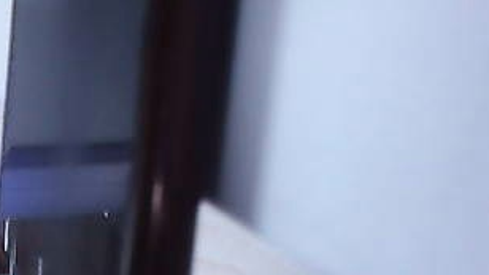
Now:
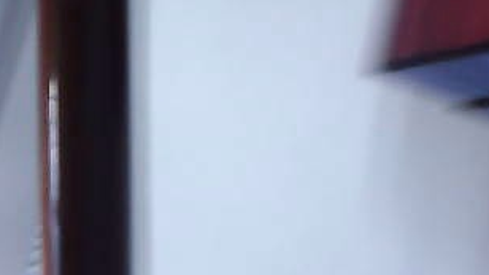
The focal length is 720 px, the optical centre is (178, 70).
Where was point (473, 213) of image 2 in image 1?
out of view
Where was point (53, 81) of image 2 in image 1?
moved
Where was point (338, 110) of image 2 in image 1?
out of view
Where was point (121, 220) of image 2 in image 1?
on the gripper
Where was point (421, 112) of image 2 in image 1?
out of view
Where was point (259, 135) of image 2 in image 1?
out of view
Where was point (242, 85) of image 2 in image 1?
out of view
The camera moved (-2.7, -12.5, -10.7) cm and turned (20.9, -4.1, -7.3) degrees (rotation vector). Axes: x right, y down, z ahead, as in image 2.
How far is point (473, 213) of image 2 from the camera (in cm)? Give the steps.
Same point in image 1: out of view, so can't triangulate
Estimated depth: about 18.1 cm
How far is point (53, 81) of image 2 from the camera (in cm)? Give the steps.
Same point in image 1: it moved, so can't triangulate
Estimated depth: about 7.7 cm
